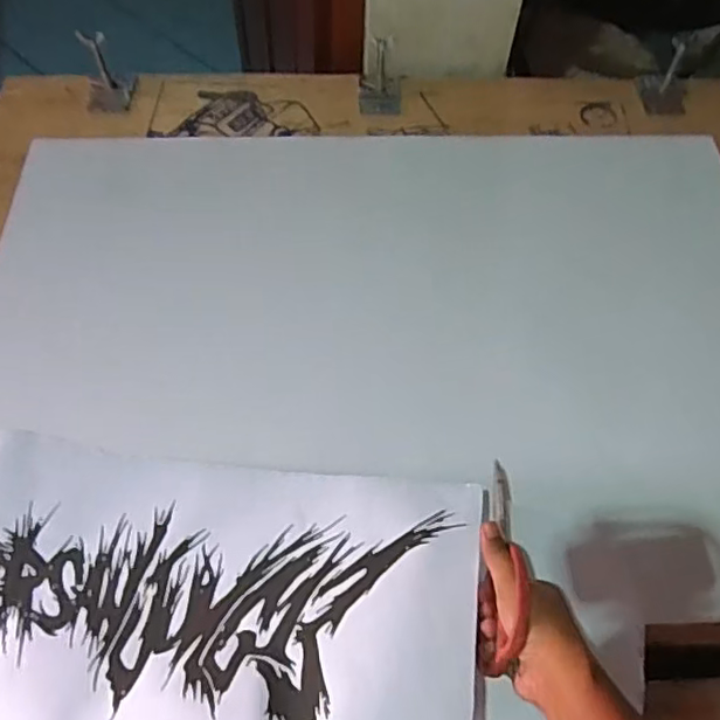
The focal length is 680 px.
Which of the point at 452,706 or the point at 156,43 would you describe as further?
the point at 156,43

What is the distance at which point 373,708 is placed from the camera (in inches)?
18.53

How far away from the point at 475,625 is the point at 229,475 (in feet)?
0.92

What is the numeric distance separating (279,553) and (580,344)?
46.0 cm

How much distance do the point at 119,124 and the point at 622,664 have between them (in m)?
0.88

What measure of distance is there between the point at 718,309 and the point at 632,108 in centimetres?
35.0

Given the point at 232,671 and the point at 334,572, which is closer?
the point at 232,671

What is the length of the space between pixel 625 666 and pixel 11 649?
1.711 ft

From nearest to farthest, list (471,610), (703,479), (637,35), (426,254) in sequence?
(471,610)
(703,479)
(426,254)
(637,35)

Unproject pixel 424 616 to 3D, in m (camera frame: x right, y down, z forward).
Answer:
(0.049, 0.196, 0.519)

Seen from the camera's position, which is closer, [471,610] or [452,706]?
[452,706]

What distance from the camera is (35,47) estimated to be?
2040 millimetres

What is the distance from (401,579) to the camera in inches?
21.56

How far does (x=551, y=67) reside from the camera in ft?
4.79

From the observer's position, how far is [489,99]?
3.166 feet

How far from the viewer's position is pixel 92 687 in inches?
21.47

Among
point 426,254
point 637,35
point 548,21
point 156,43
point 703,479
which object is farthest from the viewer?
point 156,43

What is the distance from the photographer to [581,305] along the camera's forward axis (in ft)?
2.80

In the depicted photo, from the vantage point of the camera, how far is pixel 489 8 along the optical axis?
37.30 inches

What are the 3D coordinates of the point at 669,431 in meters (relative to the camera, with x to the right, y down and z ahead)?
(0.348, 0.081, 0.766)

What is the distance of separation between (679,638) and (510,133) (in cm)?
66.1

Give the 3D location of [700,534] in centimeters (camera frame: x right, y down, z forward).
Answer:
(32.8, 16.8, 65.5)

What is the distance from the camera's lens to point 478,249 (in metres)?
0.90
